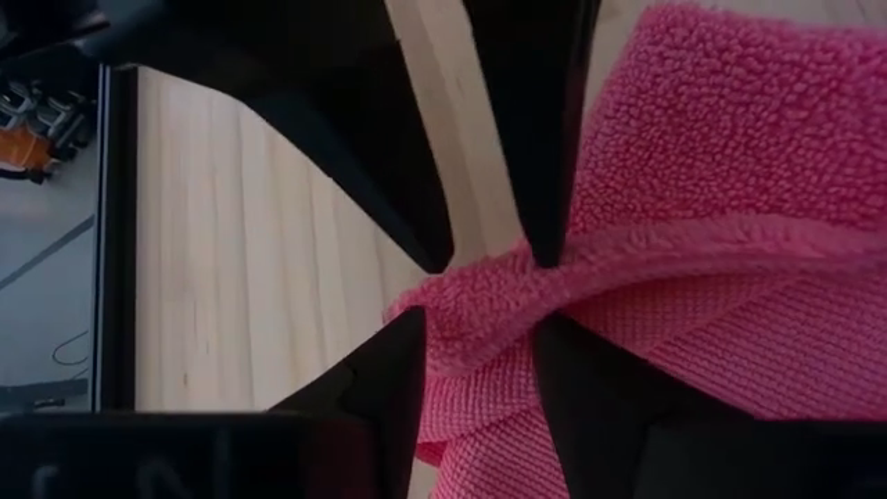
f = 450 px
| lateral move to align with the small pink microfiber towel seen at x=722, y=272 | Right by 0.057 meters |
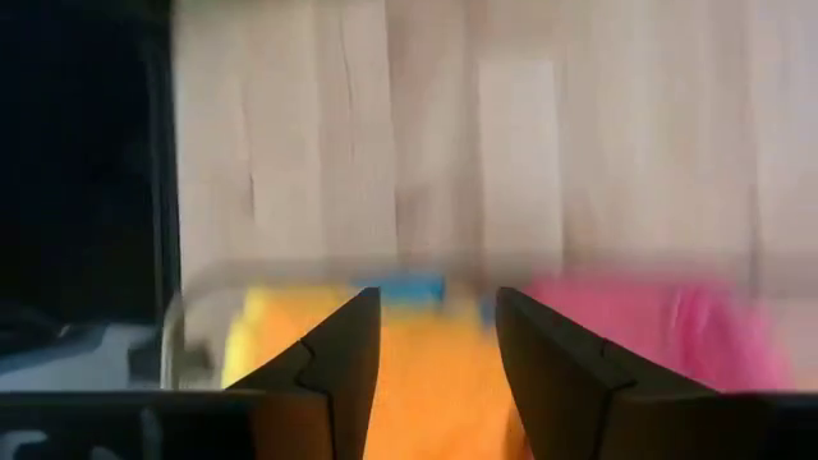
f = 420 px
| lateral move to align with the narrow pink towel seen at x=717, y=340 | Right by 0.143 meters |
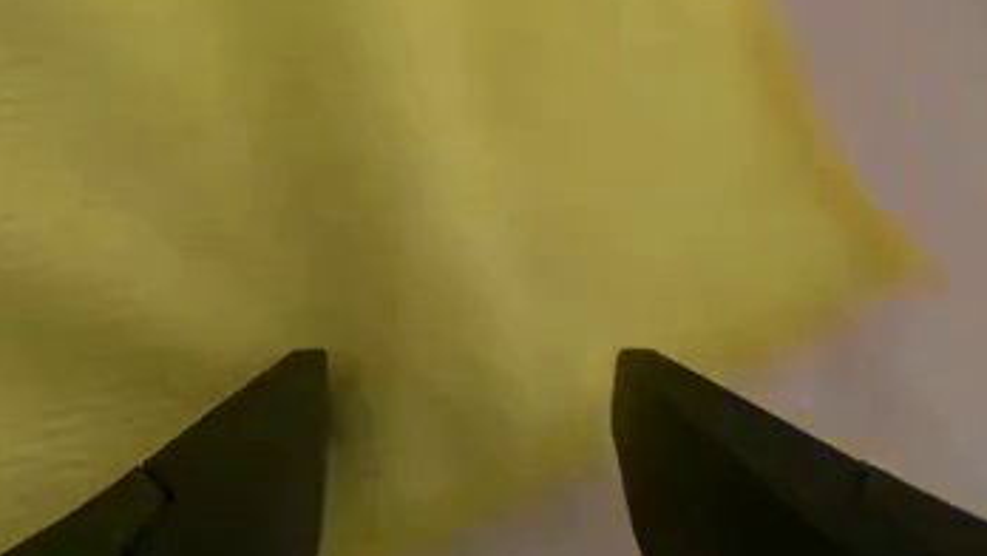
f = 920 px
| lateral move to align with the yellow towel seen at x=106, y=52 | Left by 0.046 meters |
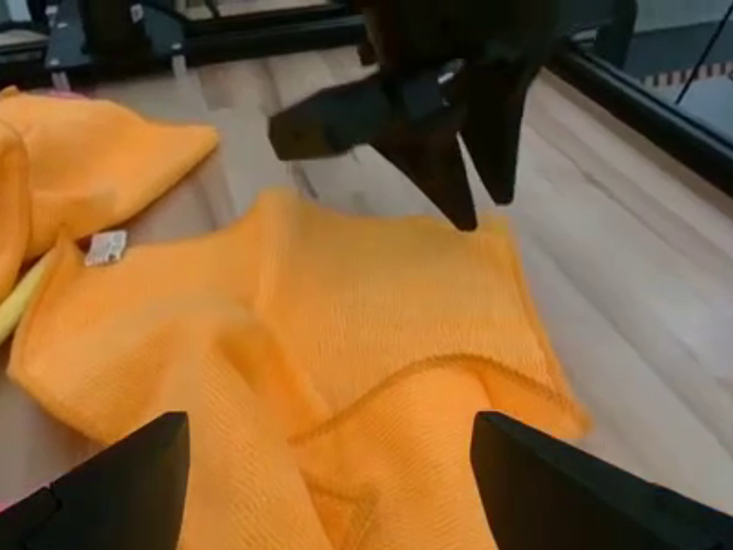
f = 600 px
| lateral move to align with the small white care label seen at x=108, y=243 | Left by 0.115 meters |
